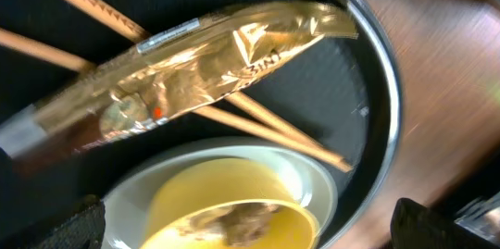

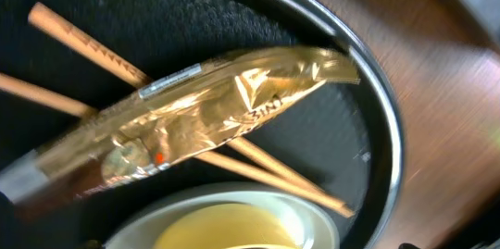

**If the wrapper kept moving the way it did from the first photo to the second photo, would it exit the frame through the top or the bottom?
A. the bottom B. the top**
A

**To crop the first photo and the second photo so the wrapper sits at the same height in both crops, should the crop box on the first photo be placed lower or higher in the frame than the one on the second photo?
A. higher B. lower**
A

